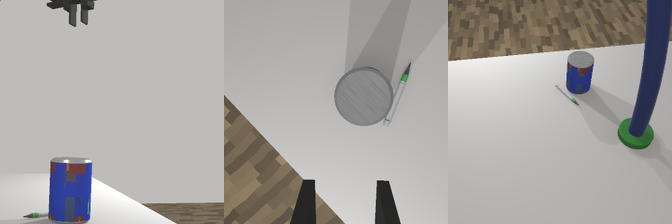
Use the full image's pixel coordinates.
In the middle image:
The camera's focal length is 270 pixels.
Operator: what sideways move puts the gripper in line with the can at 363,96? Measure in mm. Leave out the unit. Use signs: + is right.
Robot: 21
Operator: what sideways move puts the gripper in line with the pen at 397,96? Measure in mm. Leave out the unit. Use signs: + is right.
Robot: 80
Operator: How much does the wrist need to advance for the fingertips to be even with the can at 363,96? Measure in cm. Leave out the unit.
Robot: 24.1
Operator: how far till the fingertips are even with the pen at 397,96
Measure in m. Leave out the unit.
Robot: 0.335
